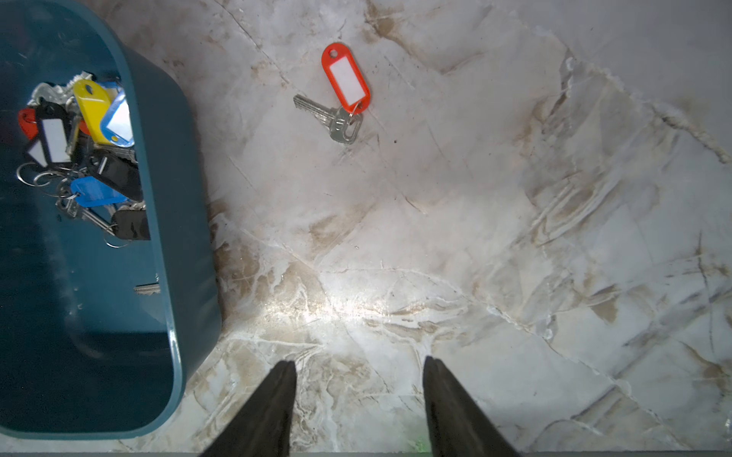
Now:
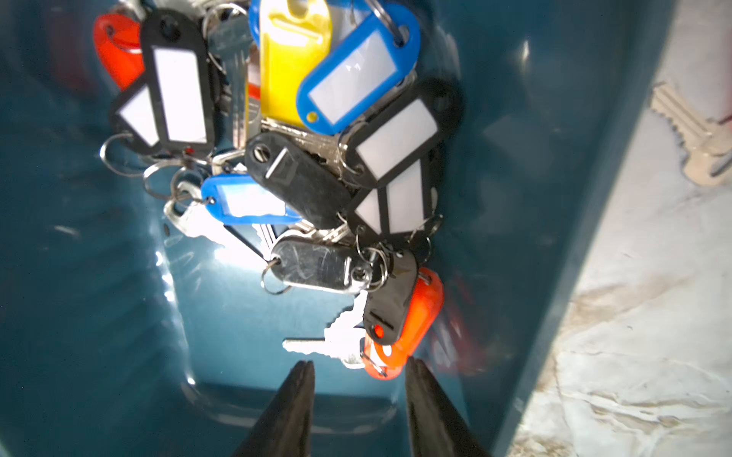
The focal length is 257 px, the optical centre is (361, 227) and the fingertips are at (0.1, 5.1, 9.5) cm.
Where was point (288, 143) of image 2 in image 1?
[108, 154]
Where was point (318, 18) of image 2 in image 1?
[99, 93]
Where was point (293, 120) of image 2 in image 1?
[106, 141]
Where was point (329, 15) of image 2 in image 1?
[103, 92]
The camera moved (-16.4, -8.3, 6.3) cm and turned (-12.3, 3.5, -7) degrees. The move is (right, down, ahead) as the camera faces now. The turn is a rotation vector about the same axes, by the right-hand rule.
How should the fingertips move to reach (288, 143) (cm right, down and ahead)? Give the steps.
In image 1: (108, 154)
Lens distortion: small
With the camera's turn undone = (108, 154) rotated by (12.3, -3.5, 7) degrees = (60, 43)
Disparity in x = 60 - 288 = -228 px
Pixels from centre = 60 - 361 = -301 px
Depth = (focal length × move right - pixels from centre × move ahead) / disparity = (257 × (-16.4) - (-301) × 6.3) / (-228) = (-4214.8 - (-1896.3)) / (-228) = -2318.5 / (-228) = 10.2 cm
Right of the camera ≈ -2.9 cm
Down from the camera ≈ -3.1 cm
From the fingertips = (right, down, depth) - fingertips = (-2.9, -3.1, 10.2) - (0.1, 5.1, 9.5) = (-3.0, -8.2, 0.7) cm
Is that point where the fingertips would close? no
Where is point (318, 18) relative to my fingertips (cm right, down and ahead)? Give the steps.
In image 1: (99, 93)
Lens distortion: small
With the camera's turn undone = (99, 93) rotated by (12.3, -3.5, 7) degrees = (39, -45)
Disparity in x = 39 - 318 = -279 px
Pixels from centre = 39 - 361 = -322 px
Depth = (focal length × move right - pixels from centre × move ahead) / disparity = (257 × (-16.4) - (-322) × 6.3) / (-279) = (-4214.8 - (-2028.6)) / (-279) = -2186.2 / (-279) = 7.8 cm
Right of the camera ≈ -1.3 cm
Down from the camera ≈ -6.0 cm
From the fingertips = (right, down, depth) - fingertips = (-1.3, -6.0, 7.8) - (0.1, 5.1, 9.5) = (-1.4, -11.1, -1.7) cm
Is that point where the fingertips would close? no
